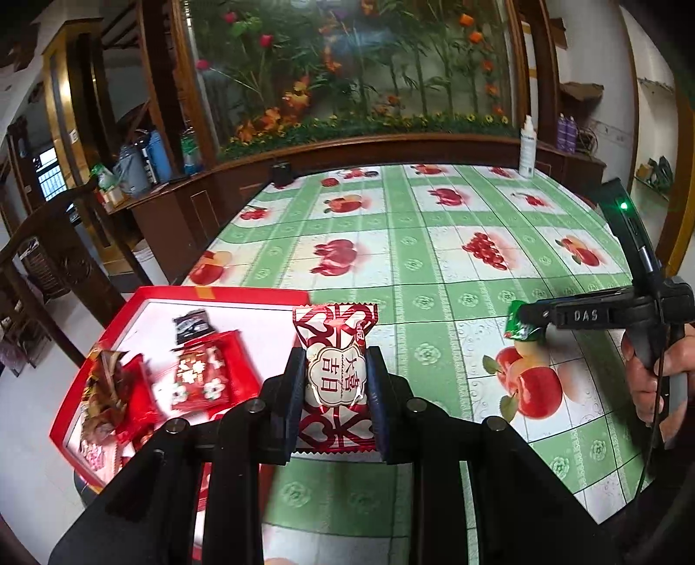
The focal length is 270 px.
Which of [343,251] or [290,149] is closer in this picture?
[343,251]

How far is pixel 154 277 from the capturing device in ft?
5.875

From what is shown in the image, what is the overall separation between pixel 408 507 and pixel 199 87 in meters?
1.748

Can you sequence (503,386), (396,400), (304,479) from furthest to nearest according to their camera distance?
(503,386) → (304,479) → (396,400)

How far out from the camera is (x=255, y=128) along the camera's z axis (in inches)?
48.19

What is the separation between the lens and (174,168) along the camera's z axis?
4.264 feet

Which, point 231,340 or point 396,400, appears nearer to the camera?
point 396,400

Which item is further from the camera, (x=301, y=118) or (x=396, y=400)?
(x=301, y=118)

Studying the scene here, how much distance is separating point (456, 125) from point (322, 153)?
0.742 meters

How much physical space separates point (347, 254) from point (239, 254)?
0.183 m

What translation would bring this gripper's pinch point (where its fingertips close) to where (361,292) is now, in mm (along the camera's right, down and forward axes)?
(31, -27, 174)

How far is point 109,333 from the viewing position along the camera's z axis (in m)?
0.253

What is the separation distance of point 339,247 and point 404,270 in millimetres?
107

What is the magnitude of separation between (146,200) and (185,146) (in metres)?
0.397

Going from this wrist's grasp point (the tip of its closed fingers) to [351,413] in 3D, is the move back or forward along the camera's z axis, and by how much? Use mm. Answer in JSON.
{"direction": "back", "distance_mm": 30}

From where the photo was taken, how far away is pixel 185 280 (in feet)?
1.191

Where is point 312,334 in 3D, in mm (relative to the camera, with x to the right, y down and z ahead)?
(-10, 22, 121)

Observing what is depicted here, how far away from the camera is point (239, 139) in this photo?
1.272 m

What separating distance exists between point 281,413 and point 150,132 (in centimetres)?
195.5

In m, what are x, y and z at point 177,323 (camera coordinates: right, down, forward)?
(-0.179, 0.043, 0.266)

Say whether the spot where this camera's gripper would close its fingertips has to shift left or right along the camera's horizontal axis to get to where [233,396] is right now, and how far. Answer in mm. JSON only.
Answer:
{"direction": "left", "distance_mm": 83}

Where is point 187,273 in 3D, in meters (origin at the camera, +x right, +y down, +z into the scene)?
(-0.230, -0.018, 0.376)

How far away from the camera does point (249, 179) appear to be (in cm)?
134.5

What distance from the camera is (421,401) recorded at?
7.8 centimetres

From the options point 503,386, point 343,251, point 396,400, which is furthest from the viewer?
point 343,251

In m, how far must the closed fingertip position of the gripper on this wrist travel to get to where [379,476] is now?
0.107

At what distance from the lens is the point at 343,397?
4.09 inches
